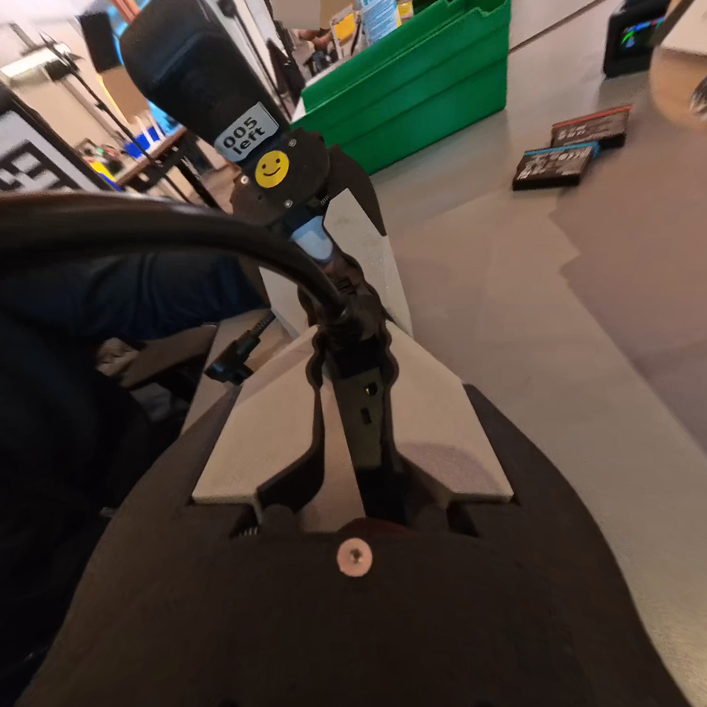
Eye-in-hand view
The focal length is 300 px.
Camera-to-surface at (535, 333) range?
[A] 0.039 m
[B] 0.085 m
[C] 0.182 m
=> C
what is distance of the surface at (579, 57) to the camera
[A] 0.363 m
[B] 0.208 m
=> A
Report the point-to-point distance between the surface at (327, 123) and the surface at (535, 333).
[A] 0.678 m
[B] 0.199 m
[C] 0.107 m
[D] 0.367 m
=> D
